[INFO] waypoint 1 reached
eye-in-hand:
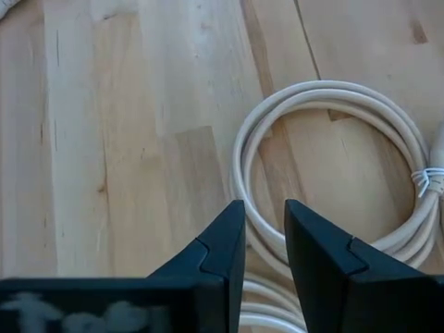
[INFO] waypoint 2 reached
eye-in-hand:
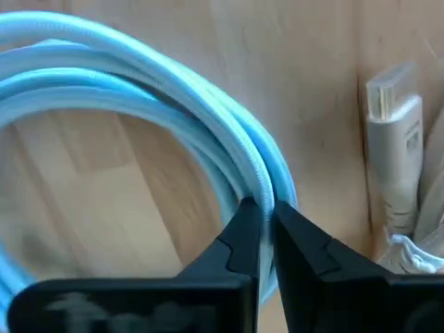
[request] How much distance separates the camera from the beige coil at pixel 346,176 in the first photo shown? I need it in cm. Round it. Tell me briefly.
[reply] Approximately 21 centimeters.
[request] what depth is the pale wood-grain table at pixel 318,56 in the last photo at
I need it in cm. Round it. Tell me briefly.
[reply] About 9 centimeters from the camera.
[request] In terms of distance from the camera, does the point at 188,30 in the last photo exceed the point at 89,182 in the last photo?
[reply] no
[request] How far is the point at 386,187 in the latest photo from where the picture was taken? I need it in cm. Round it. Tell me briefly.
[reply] Estimated at 9 centimeters.
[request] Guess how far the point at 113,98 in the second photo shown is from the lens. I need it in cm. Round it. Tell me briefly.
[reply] Somewhere near 10 centimeters.
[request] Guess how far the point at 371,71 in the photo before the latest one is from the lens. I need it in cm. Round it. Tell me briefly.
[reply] About 22 centimeters.
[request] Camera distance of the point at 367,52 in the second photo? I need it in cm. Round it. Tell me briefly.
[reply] It's about 9 centimeters away.
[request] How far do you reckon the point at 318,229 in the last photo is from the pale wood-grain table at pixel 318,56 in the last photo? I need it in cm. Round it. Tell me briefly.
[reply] About 5 centimeters, straight-line.
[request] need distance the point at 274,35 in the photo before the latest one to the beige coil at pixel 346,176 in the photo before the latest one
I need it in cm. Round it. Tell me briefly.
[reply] ~13 centimeters
